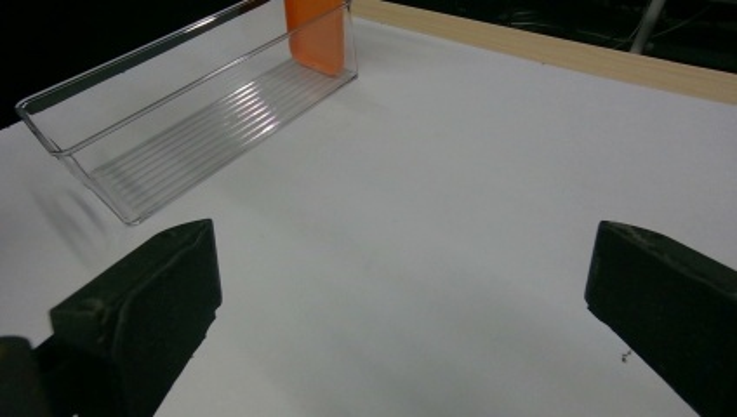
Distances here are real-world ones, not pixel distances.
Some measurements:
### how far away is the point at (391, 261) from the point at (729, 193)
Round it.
22 centimetres

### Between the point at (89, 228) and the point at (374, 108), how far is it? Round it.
25 centimetres

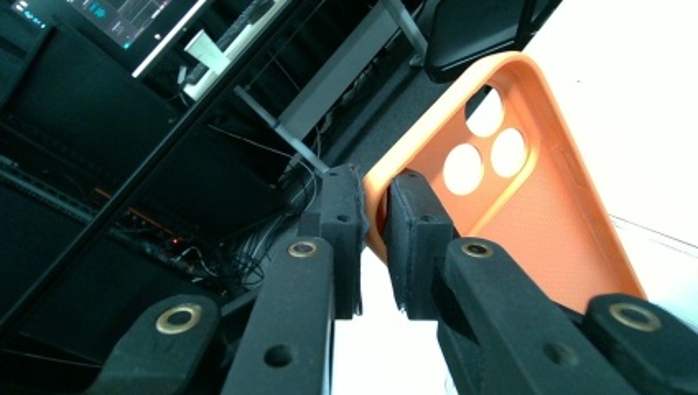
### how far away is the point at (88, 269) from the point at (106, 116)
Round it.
56 centimetres

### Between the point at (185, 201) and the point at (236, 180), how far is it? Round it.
28 centimetres

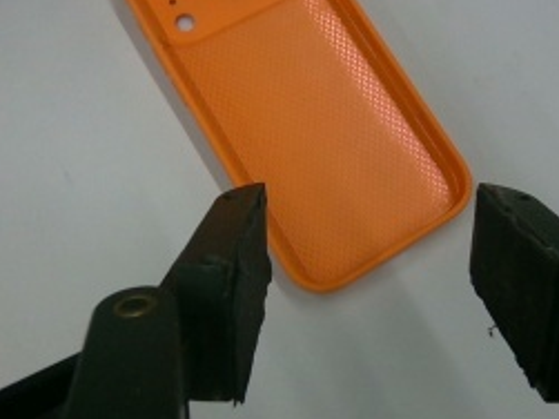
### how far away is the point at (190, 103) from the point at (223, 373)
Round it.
12 centimetres

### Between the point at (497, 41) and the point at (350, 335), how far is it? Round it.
13 centimetres

